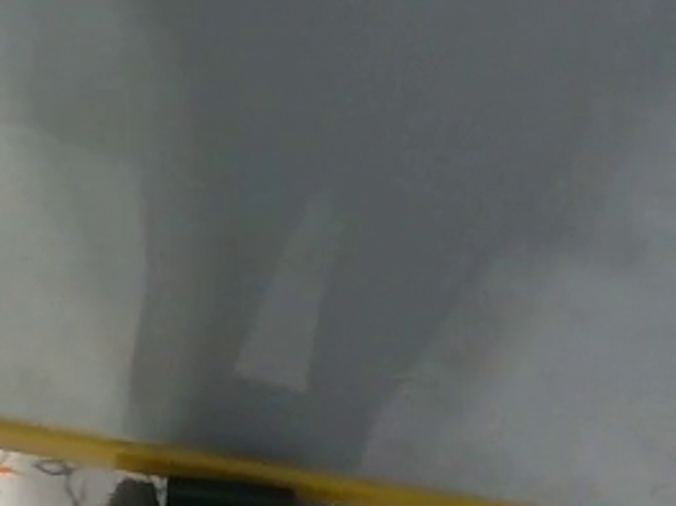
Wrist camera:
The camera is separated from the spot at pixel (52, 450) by 6.1 inches.
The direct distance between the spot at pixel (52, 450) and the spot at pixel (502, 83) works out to 3.1 inches.
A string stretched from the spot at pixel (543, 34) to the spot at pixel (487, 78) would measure 0.3 inches.
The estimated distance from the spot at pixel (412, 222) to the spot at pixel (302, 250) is 0.6 inches.
